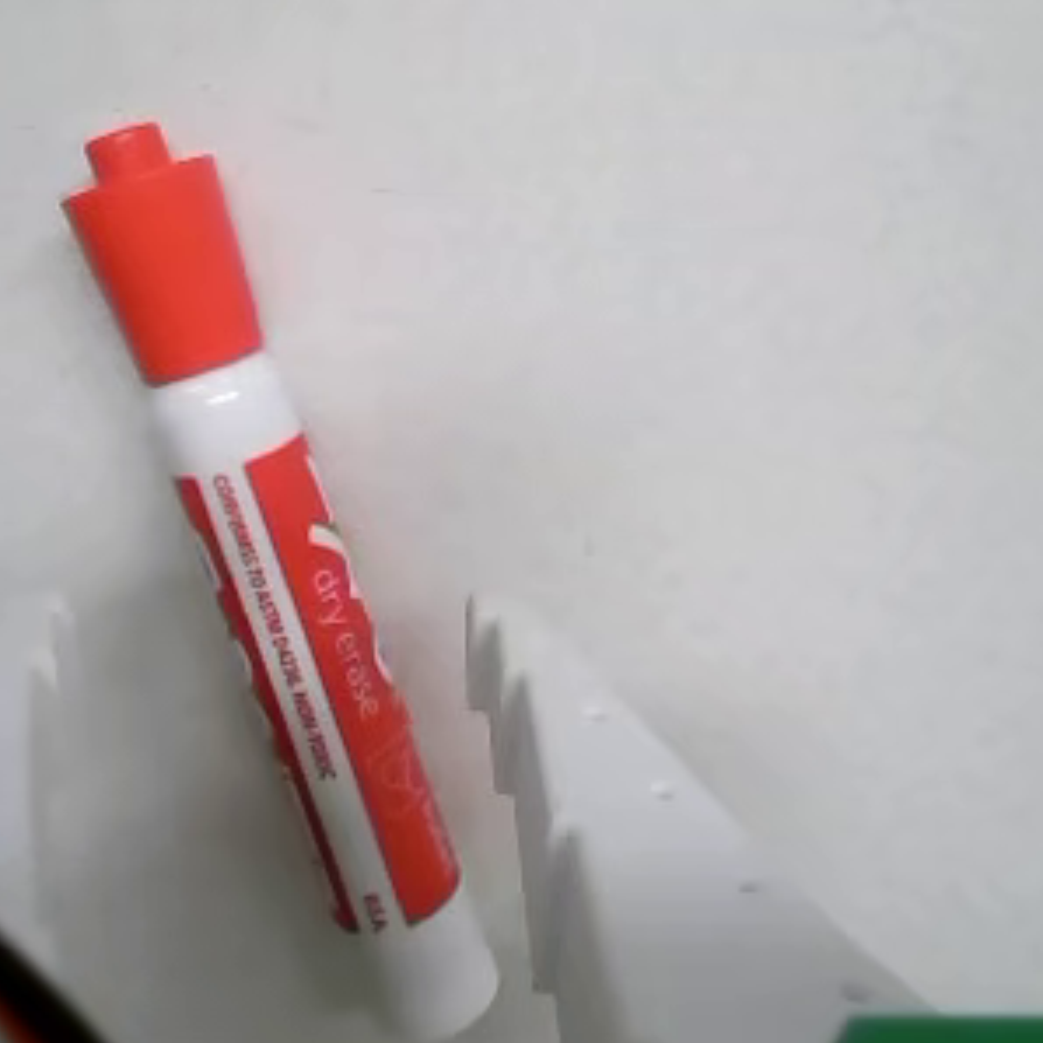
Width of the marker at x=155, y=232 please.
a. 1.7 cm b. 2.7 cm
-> a.
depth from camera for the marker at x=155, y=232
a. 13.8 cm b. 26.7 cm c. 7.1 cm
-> a.
